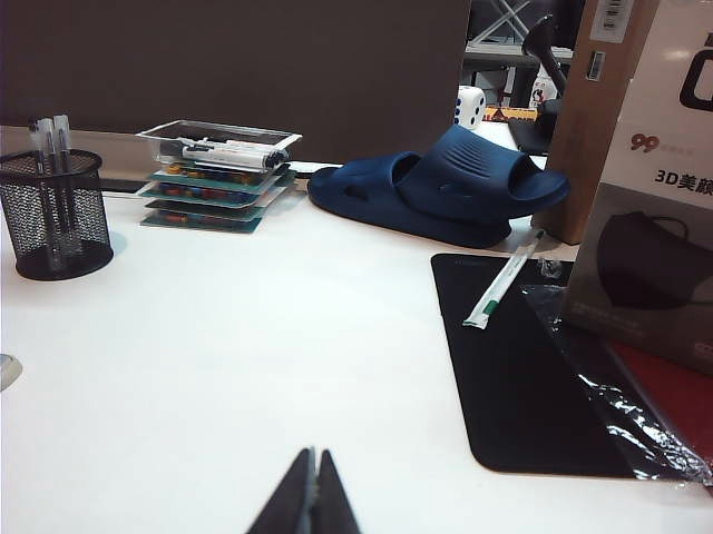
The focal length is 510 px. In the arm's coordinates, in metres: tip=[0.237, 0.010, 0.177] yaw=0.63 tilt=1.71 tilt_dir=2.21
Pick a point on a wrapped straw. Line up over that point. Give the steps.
Wrapped straw: pixel (502, 279)
Where the gripper would land: below the picture
Offset right in the picture ≈ 0.141 m
Offset up in the picture ≈ 0.370 m
Picture right, in the arm's axes = (cos(yaw), sin(yaw)) = (cos(0.63), sin(0.63)) = (0.808, 0.589)
Picture up, in the arm's axes = (-sin(yaw), cos(yaw)) = (-0.589, 0.808)
Move = offset right × picture right + offset up × picture up = 0.141 × (0.808, 0.589) + 0.370 × (-0.589, 0.808) = (-0.104, 0.382) m
Goal = tip + move = (0.237, 0.010) + (-0.104, 0.382) = (0.133, 0.392) m
Distance to move = √((-0.104)² + 0.382²) = 0.396 m
Already lined up (within 0.02 m)? 0.396 ≥ 0.02, so no
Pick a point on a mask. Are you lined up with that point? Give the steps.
Mask: pixel (656, 211)
Where the gripper would land: below the picture
Offset right in the picture ≈ 0.209 m
Offset up in the picture ≈ 0.272 m
Picture right, in the arm's axes = (cos(yaw), sin(yaw)) = (cos(0.63), sin(0.63)) = (0.808, 0.589)
Picture up, in the arm's axes = (-sin(yaw), cos(yaw)) = (-0.589, 0.808)
Move = offset right × picture right + offset up × picture up = 0.209 × (0.808, 0.589) + 0.272 × (-0.589, 0.808) = (0.009, 0.343) m
Goal = tip + move = (0.237, 0.010) + (0.009, 0.343) = (0.246, 0.353) m
Distance to move = √(0.009² + 0.343²) = 0.343 m
Lined up (within 0.02 m)? 0.343 ≥ 0.02, so no
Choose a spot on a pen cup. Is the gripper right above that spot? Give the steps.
Pen cup: pixel (54, 214)
Where the gripper would land: below the picture
Offset right in the picture ≈ -0.263 m
Offset up in the picture ≈ 0.344 m
Picture right, in the arm's axes = (cos(yaw), sin(yaw)) = (cos(0.63), sin(0.63)) = (0.808, 0.589)
Picture up, in the arm's axes = (-sin(yaw), cos(yaw)) = (-0.589, 0.808)
Move = offset right × picture right + offset up × picture up = -0.263 × (0.808, 0.589) + 0.344 × (-0.589, 0.808) = (-0.415, 0.123) m
Goal = tip + move = (0.237, 0.010) + (-0.415, 0.123) = (-0.178, 0.133) m
Distance to move = √((-0.415)² + 0.123²) = 0.433 m
Lined up (within 0.02 m)? 0.433 ≥ 0.02, so no
